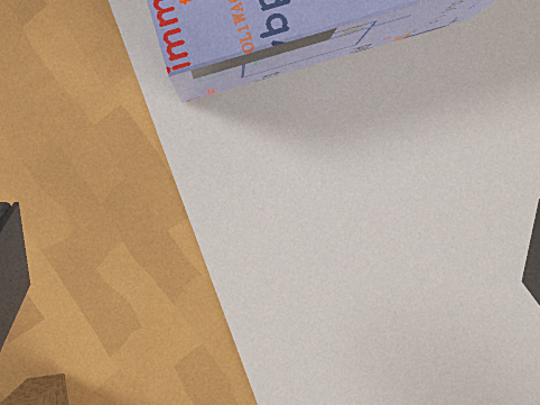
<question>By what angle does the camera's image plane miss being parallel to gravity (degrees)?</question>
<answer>86 degrees</answer>
